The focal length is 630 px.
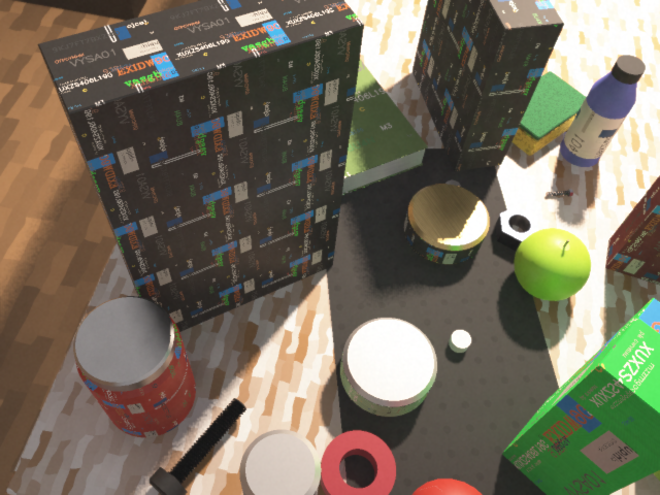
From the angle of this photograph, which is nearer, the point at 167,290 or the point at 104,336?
the point at 104,336

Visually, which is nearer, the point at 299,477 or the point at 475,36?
the point at 299,477

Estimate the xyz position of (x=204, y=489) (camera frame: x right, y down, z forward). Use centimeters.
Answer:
(-10.4, 20.1, 52.7)

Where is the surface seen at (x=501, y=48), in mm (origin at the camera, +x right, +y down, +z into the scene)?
(158, -182, 583)

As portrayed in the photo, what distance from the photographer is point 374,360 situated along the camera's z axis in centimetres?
56.1

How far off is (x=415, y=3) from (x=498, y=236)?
40.2 cm

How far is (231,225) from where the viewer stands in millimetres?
504

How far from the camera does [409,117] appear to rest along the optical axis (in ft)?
2.541

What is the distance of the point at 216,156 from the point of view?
43.0 cm

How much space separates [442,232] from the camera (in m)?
0.640

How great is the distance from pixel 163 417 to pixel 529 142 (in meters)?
0.502

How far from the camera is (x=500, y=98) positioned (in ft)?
2.103

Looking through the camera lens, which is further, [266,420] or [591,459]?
[266,420]

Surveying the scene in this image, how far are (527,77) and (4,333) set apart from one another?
4.534ft

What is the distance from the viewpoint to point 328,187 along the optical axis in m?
0.530

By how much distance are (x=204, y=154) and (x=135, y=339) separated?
5.83 inches

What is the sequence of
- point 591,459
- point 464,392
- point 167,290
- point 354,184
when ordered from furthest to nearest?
point 354,184 > point 464,392 > point 167,290 > point 591,459

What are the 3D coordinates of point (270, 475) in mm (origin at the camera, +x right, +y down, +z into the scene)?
(-38, 147, 408)

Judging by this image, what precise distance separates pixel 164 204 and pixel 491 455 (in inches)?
13.88

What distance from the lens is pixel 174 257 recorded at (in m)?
0.500

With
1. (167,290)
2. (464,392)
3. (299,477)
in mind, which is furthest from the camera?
(464,392)

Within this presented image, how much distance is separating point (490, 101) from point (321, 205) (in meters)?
0.224

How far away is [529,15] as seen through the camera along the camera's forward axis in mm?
577
